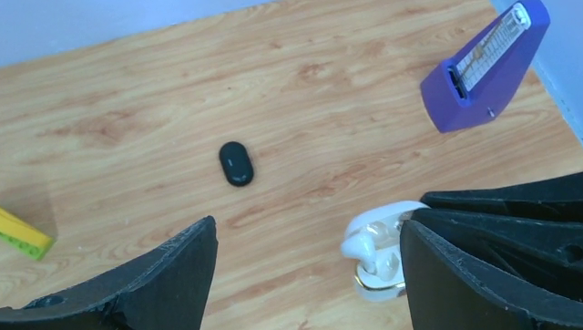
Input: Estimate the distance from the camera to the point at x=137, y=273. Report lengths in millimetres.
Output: Around 93 mm.
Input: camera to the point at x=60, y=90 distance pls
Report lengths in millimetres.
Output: Its depth is about 597 mm.
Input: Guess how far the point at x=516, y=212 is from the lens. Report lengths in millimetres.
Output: About 182 mm.
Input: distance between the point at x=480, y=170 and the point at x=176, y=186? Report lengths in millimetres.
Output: My estimate is 440 mm.
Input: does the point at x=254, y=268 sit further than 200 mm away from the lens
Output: yes
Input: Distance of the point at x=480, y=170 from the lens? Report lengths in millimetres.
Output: That's 572 mm.
